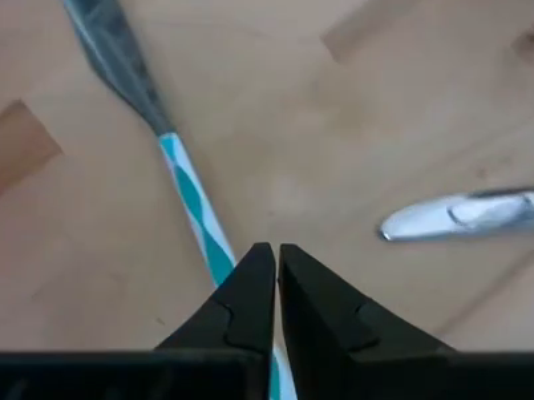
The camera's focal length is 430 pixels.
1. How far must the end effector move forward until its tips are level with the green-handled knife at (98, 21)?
Roughly 5.8 centimetres.
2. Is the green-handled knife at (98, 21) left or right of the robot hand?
I'd say left.
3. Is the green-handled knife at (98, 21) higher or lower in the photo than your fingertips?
In the photo, the green-handled knife at (98, 21) appears higher than the fingertips.
